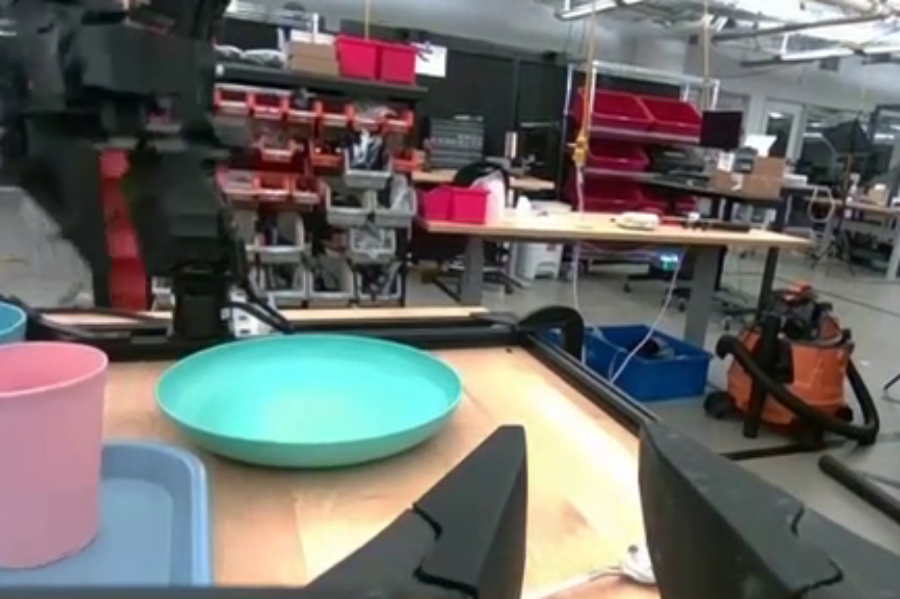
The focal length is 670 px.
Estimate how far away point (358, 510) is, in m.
0.448
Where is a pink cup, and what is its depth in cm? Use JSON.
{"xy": [15, 396], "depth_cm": 32.8}
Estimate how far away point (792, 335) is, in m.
2.445
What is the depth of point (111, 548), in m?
0.381
